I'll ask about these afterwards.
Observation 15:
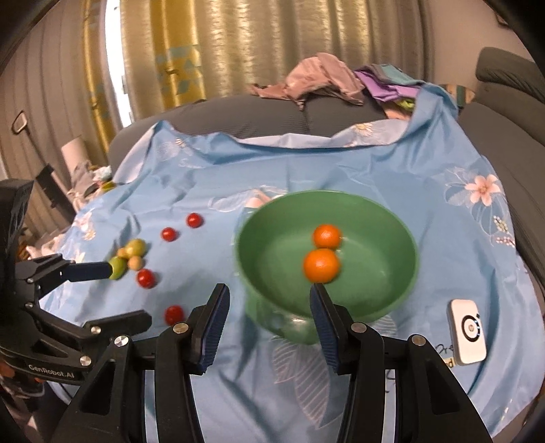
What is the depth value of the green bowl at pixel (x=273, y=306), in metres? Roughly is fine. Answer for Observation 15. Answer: 0.16 metres
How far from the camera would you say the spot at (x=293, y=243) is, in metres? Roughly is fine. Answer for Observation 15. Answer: 0.31 metres
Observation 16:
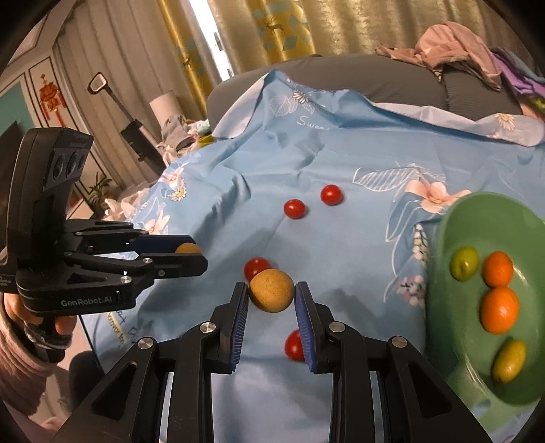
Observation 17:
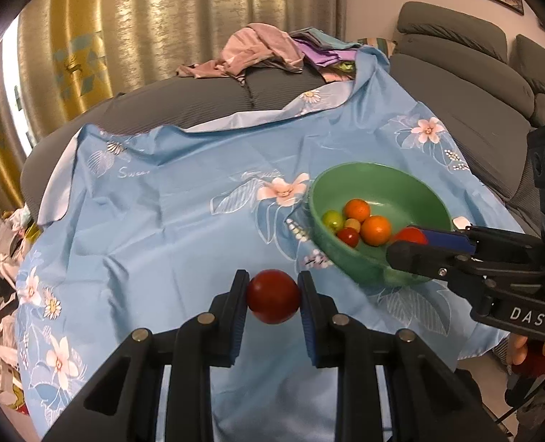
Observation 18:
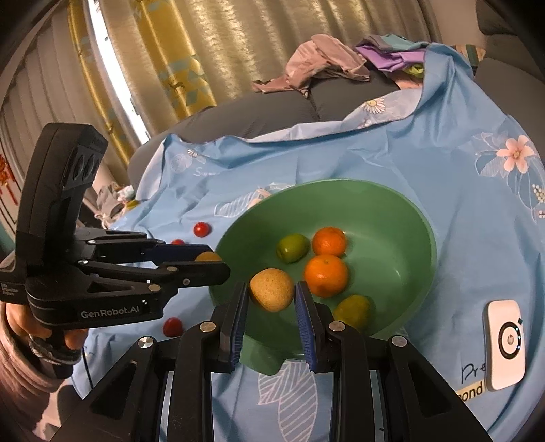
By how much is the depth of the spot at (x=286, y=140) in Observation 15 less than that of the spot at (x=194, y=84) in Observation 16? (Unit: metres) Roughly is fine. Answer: 0.34 metres
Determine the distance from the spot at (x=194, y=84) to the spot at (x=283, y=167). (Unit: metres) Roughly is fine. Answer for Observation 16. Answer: 1.06 metres
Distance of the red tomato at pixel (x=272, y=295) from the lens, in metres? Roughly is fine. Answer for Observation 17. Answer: 0.10 metres
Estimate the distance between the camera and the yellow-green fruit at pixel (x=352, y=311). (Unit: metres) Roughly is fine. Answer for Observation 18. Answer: 0.16 metres
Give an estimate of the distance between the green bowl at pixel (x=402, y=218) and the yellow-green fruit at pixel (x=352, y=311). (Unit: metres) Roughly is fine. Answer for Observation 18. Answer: 0.11 metres
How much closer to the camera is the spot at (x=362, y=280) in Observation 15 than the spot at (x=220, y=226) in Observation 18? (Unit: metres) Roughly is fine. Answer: 0.13 metres
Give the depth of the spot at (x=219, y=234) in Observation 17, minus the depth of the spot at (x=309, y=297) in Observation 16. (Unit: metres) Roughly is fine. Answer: 0.23 metres
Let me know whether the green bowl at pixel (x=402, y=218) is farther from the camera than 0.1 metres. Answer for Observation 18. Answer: yes
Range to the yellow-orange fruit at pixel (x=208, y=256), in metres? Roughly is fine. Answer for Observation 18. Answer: 0.16 metres
